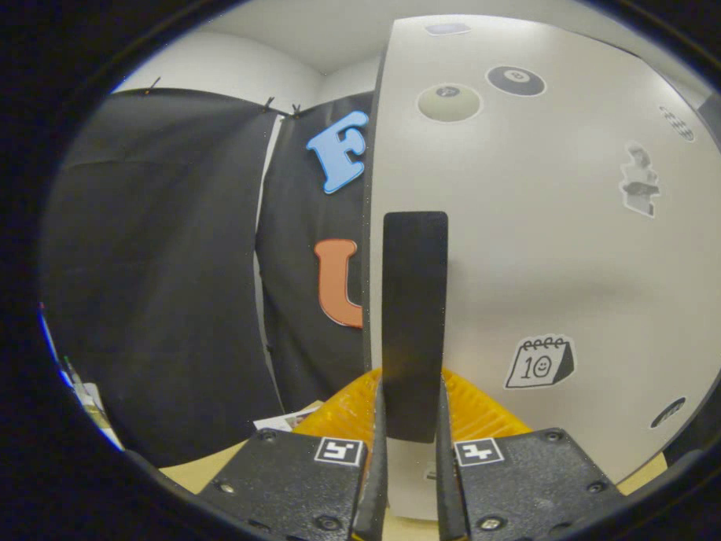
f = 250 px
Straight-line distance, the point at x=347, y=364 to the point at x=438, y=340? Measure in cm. 86.7 cm or so.
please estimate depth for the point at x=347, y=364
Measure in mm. Somewhere near 905 mm.
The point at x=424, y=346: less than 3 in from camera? no
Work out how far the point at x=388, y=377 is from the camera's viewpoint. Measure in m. 0.133 m, roughly.
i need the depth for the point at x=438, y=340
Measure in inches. 4.9 in from the camera.
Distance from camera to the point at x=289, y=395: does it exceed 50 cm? yes
